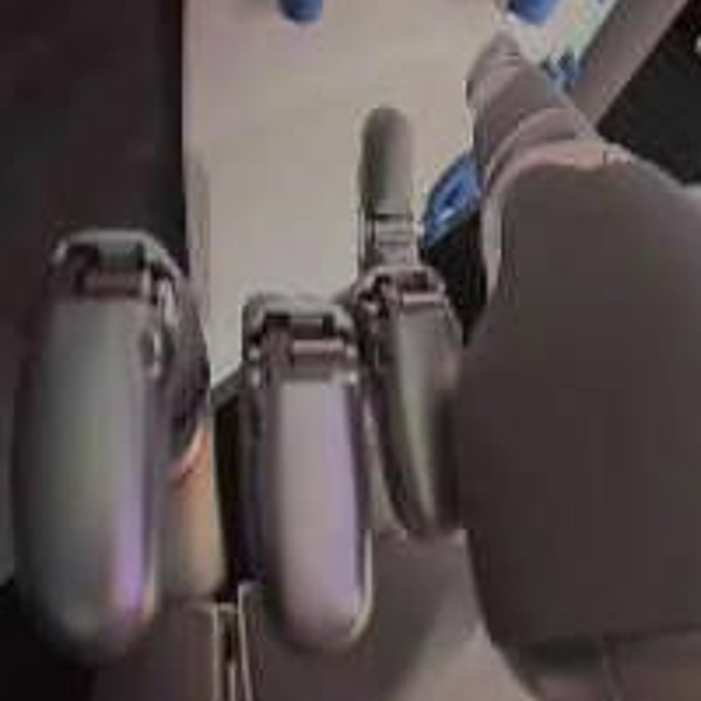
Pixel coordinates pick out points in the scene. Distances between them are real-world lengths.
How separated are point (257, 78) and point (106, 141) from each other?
0.06 meters

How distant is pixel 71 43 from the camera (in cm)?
10.7

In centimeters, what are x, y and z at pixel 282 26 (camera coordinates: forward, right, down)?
(14.4, -2.7, -8.5)

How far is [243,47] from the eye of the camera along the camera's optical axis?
0.462 feet

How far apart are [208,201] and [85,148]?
0.06 m

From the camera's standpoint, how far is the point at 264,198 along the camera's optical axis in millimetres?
212

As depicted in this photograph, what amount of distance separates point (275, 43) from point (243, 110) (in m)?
0.02

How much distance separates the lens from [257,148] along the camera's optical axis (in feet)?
0.60

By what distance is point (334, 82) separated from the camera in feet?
0.60

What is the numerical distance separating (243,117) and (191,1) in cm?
5.1

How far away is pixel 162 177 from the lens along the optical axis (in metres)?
0.17

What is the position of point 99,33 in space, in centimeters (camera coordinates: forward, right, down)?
(11.0, -7.3, -6.4)

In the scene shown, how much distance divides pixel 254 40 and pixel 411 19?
78 mm

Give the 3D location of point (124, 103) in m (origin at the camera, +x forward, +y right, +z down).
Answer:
(0.133, -0.073, -0.057)

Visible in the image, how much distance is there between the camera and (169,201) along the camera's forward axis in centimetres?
17.8

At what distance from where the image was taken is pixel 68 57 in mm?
109

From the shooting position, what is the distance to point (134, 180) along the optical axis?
6.27 inches
